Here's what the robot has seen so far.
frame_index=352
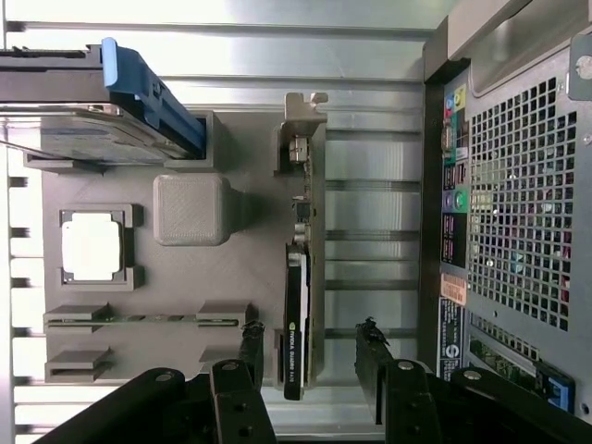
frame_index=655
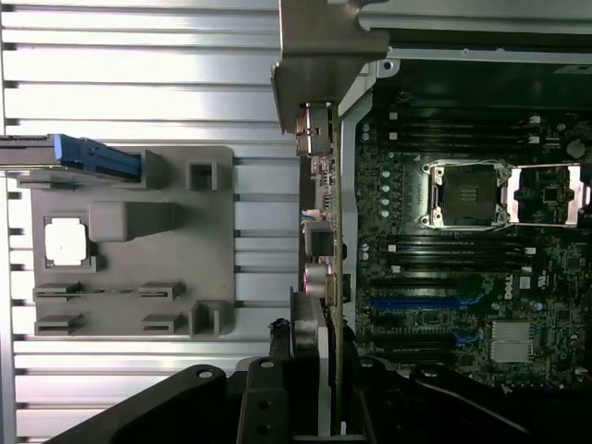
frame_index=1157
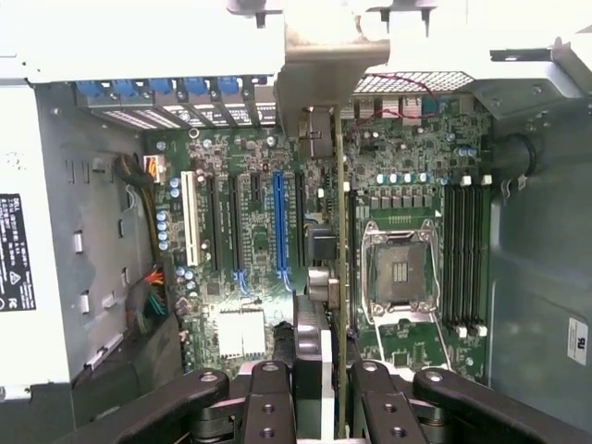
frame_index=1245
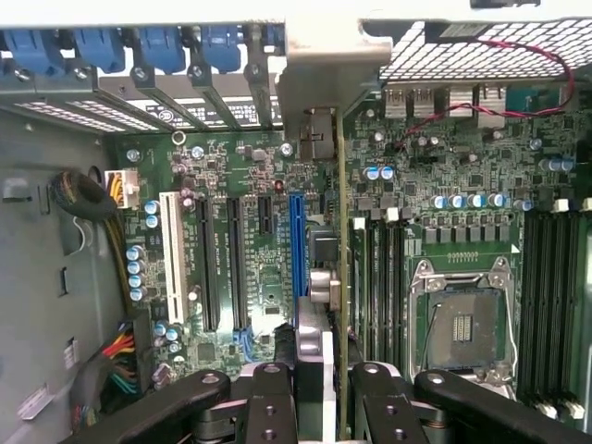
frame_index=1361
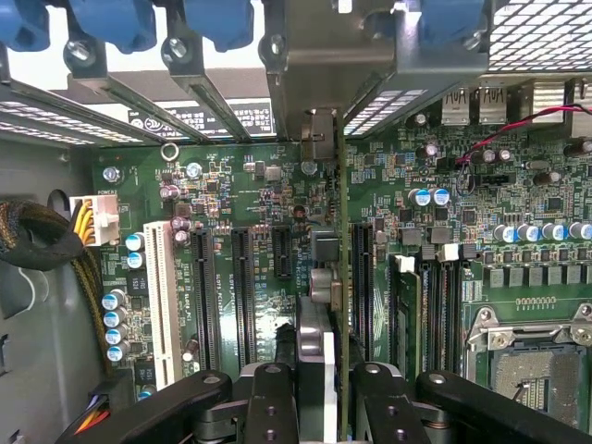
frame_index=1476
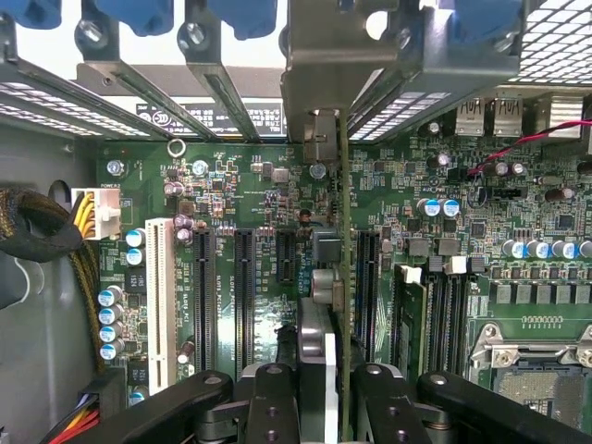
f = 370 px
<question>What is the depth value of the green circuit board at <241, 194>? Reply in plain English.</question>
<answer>About 18.2cm.</answer>
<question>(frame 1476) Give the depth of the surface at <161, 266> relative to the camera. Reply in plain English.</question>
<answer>I'd say 17.3cm.</answer>
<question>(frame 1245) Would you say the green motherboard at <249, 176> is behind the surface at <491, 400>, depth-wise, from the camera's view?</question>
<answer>yes</answer>
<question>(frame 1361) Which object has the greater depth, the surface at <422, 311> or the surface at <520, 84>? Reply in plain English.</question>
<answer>The surface at <422, 311> is the more distant one.</answer>
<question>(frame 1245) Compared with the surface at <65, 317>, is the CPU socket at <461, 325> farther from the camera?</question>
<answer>yes</answer>
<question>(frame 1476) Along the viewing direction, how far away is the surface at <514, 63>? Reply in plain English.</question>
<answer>The surface at <514, 63> sits about 7.3cm away.</answer>
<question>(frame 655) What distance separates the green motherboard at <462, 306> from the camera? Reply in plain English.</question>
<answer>I'd say 38.0cm.</answer>
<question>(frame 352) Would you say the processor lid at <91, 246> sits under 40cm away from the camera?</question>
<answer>yes</answer>
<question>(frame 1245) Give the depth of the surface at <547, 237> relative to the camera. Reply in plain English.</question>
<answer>It's roughly 25.3cm from the lens.</answer>
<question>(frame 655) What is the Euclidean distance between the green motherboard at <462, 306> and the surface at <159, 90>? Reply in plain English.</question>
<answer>I get 39.7cm.</answer>
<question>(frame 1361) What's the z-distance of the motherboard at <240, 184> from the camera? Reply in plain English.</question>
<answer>That's 18.5cm.</answer>
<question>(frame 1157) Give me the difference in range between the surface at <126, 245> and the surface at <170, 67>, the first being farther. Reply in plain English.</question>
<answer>About 11.1cm.</answer>
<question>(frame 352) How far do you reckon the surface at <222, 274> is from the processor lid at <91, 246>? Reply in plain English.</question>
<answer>Just about 9.6cm.</answer>
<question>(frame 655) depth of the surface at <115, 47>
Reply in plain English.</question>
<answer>That's 39.0cm.</answer>
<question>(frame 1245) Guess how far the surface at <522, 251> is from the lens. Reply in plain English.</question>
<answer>Around 25.6cm.</answer>
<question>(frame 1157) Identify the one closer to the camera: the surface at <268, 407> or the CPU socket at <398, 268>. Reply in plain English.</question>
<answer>The surface at <268, 407> is nearer the lens.</answer>
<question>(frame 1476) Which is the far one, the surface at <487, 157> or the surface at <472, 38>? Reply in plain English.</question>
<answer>The surface at <487, 157> is further away.</answer>
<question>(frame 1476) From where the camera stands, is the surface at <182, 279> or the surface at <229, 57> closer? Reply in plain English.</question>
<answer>I'd say the surface at <229, 57>.</answer>
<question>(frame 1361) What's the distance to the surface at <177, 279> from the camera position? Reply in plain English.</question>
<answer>The depth is 18.7cm.</answer>
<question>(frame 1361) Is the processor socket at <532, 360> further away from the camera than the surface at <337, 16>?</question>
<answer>yes</answer>
